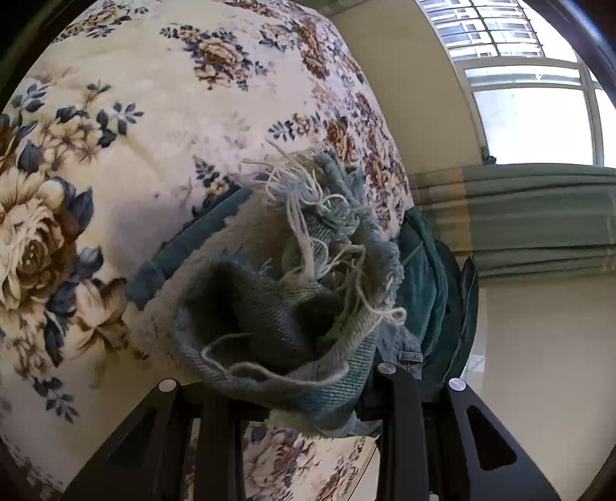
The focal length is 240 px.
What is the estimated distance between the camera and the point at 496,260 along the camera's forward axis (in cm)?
144.8

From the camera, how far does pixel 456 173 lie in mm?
1278

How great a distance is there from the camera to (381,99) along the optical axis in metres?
1.25

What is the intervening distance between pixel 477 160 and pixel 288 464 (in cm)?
184.6

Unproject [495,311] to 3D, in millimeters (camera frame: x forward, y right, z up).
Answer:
(1321, 1375, -368)

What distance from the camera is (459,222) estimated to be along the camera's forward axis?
149.5cm

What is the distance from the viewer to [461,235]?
1.54m

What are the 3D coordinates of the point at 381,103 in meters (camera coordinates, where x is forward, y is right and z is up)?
(1.279, 0.484, 1.065)

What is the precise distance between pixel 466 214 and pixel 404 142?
27.29 inches

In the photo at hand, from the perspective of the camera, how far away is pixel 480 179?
1.19 metres

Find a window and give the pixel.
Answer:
(531, 119)

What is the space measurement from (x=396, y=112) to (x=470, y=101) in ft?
1.86

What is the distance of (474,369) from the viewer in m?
1.10

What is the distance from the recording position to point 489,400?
89.5 cm

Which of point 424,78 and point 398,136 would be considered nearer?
point 424,78

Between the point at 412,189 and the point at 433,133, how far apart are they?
1.479ft

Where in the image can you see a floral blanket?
(115, 153)
